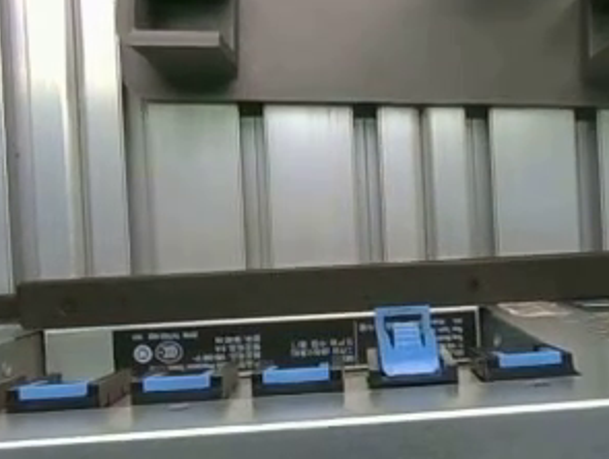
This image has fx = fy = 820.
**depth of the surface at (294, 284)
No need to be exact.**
0.27 meters

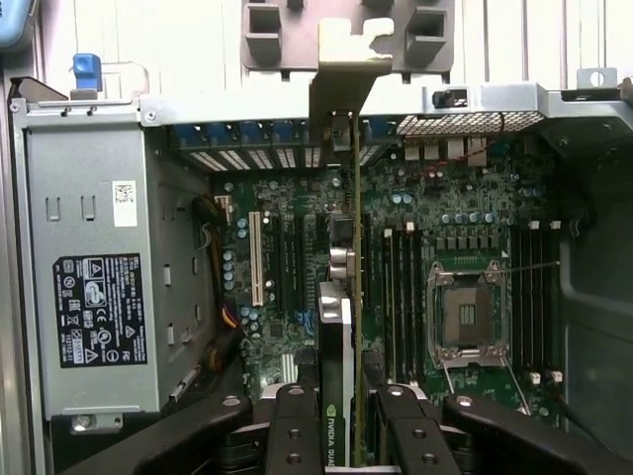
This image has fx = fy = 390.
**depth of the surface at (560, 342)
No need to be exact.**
0.37 meters

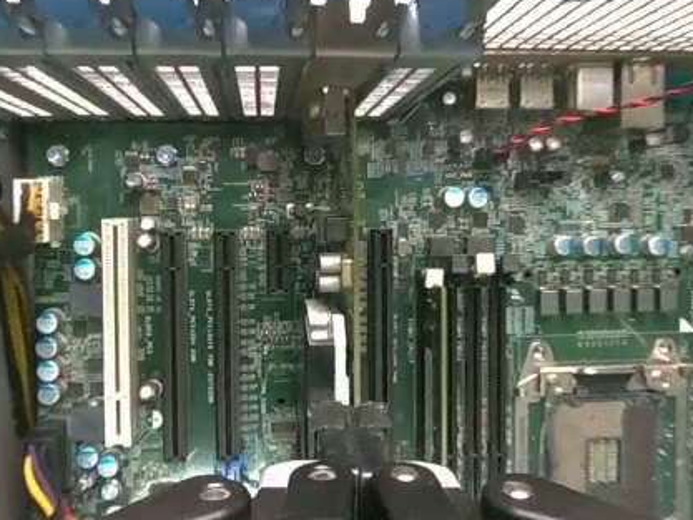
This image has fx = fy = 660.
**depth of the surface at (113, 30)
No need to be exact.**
0.14 meters

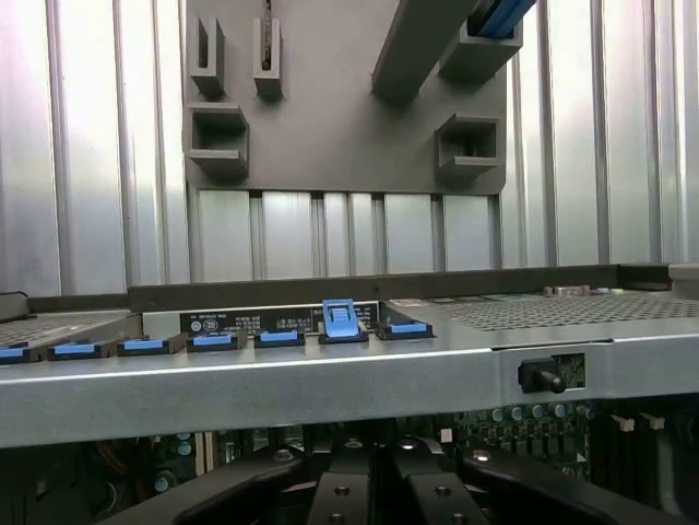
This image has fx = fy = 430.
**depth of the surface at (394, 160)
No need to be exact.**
0.28 meters

